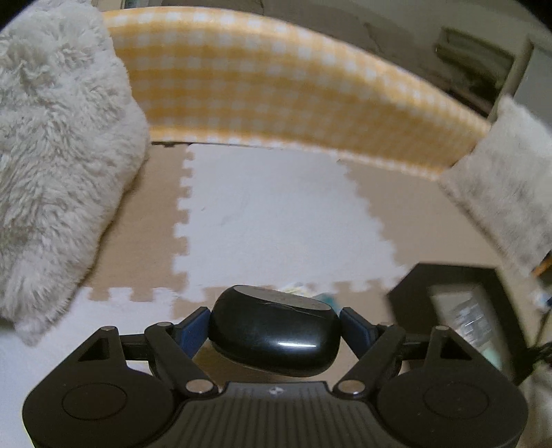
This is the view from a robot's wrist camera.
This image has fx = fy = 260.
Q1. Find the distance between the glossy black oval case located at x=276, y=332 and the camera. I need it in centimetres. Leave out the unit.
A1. 12.0

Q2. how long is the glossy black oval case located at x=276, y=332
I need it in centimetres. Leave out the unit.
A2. 6.8

